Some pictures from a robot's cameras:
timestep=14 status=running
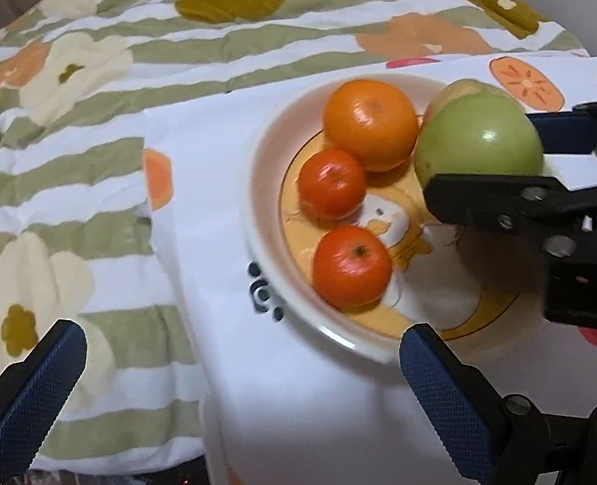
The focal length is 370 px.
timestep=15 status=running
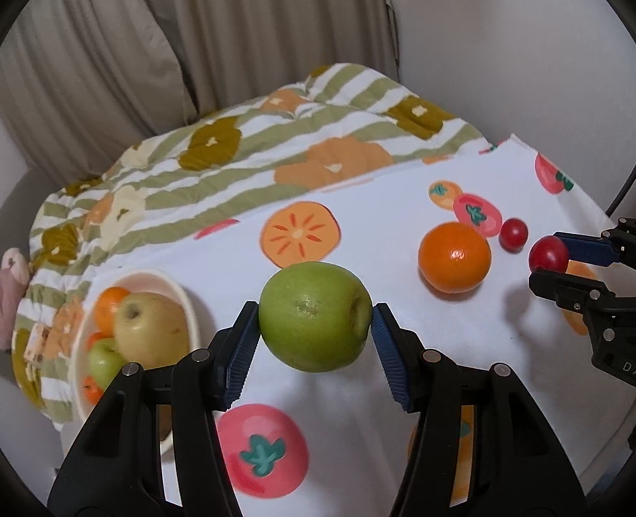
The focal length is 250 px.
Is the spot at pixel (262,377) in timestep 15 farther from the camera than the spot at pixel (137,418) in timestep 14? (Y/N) N
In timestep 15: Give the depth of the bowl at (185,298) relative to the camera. 19.3 centimetres
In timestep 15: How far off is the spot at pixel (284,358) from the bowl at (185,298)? 13.5 centimetres
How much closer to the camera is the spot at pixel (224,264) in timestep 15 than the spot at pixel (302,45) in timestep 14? 35.6 centimetres
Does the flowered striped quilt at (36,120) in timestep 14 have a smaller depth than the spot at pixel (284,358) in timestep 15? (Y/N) N
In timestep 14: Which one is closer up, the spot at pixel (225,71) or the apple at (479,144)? The apple at (479,144)
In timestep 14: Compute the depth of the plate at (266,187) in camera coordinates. 20.6 centimetres
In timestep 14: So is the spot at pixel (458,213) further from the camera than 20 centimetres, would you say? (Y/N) N
